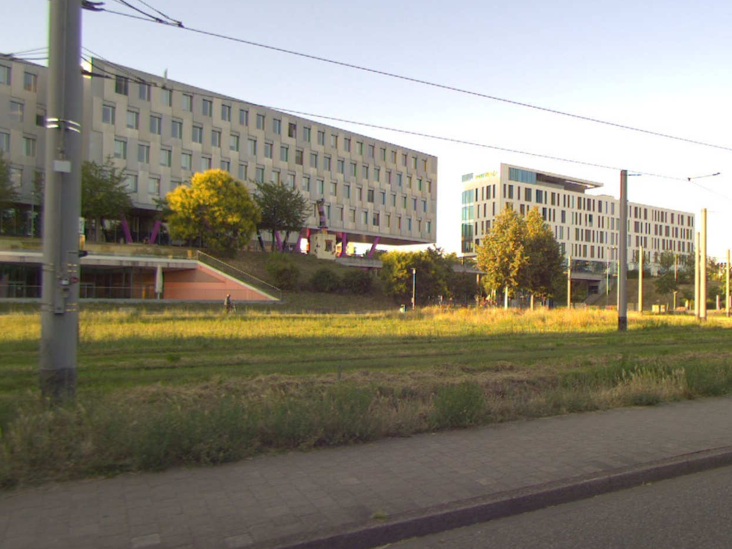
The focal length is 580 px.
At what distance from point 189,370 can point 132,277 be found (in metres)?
60.2

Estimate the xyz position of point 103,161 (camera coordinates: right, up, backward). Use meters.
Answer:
(-27.20, 11.30, -64.01)

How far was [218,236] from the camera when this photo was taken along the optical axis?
62622 millimetres

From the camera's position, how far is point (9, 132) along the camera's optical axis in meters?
71.9

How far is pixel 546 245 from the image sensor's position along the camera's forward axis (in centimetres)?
5525

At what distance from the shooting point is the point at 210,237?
62.0 meters

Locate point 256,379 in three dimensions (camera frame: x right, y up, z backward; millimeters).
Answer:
(-1511, -1418, -8275)

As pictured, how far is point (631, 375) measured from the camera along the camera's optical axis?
847cm

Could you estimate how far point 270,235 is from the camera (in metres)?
74.1

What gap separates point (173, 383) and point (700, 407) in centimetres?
697

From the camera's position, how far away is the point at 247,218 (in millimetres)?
64114

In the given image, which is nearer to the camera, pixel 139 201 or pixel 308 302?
pixel 308 302

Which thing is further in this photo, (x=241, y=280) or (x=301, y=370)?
(x=241, y=280)

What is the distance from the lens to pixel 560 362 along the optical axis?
34.6 ft

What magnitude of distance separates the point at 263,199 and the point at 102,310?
3405cm

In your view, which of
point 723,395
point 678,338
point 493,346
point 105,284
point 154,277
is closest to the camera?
point 723,395

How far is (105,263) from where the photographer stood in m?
59.7

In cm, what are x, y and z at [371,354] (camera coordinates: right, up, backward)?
(13, -158, -1189)

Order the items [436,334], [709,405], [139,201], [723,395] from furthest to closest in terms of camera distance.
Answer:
[139,201], [436,334], [723,395], [709,405]

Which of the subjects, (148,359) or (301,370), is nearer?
(301,370)

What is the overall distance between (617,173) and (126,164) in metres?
64.3

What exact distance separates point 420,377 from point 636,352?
5.71m

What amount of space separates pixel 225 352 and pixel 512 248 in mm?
41935
